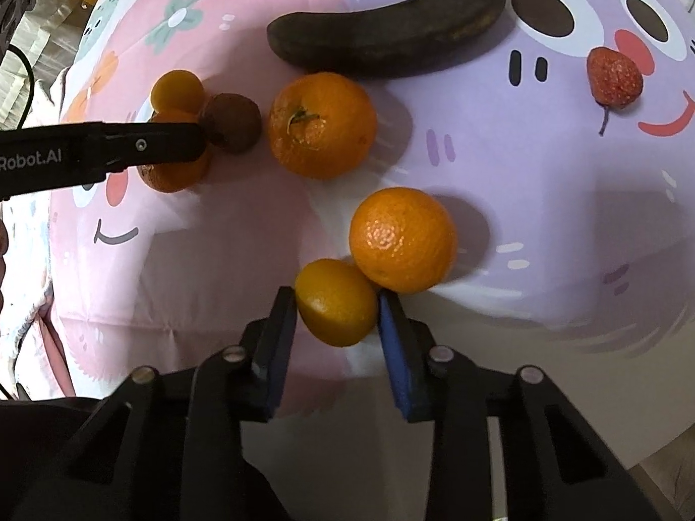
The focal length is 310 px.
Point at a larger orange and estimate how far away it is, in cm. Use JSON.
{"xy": [403, 237], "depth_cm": 9.6}
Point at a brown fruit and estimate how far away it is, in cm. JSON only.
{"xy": [232, 119], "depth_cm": 13.6}
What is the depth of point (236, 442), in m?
0.049
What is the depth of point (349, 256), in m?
0.135
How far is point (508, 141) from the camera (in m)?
0.119
